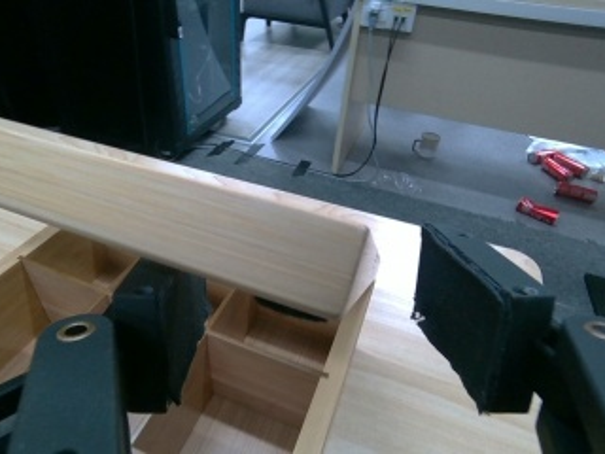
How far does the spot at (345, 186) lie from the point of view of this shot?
About 172.1 cm.
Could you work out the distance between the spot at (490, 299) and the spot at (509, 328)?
About 0.5 cm.
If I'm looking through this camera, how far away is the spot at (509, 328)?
About 7.0 cm.
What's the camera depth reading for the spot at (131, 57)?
About 129.0 cm.
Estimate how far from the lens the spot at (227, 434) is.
About 25.0 cm.
